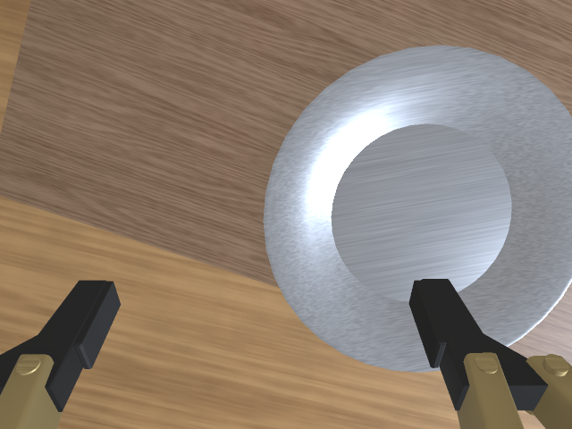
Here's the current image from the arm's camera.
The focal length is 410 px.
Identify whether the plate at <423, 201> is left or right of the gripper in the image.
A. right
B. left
A.
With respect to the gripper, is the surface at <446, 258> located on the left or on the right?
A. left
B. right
B.
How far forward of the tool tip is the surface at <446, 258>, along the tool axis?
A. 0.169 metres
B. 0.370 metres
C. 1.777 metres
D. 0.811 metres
A.
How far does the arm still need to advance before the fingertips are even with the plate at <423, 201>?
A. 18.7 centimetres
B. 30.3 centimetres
A.
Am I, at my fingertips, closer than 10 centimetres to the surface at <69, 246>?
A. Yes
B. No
B.
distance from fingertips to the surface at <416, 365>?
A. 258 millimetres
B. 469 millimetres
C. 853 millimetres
A.
